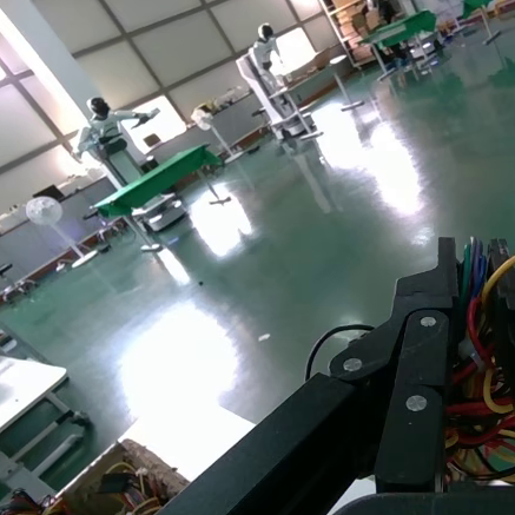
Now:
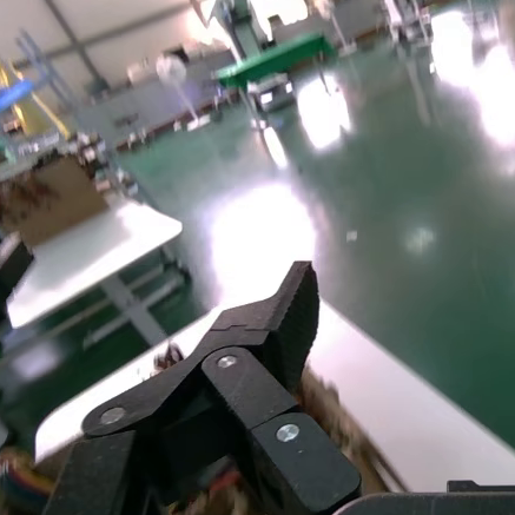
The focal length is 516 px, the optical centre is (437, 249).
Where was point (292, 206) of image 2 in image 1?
[203, 322]
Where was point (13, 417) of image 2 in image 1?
out of view
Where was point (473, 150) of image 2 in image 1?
[373, 226]
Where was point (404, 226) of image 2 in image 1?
[323, 315]
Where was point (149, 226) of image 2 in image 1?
[26, 381]
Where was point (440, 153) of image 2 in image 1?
[342, 236]
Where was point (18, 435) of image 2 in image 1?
out of view
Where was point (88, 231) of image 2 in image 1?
out of view
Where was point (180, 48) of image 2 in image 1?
[52, 187]
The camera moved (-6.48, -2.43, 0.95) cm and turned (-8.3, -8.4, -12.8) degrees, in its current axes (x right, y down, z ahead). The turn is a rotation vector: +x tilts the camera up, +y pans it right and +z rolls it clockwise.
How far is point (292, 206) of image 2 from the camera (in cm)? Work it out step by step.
Match in image 1: (203, 322)
Lens distortion: small
Without the rotation = (203, 322) rotated by (8.3, 8.4, 12.8) degrees = (288, 203)
Shift in x = 288 - 292 = -4 px, too small to triangulate
Depth by eye ~ 348.7 cm
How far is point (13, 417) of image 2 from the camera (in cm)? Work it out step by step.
Match in image 1: out of view, so can't triangulate
Depth by eye ~ 240.7 cm
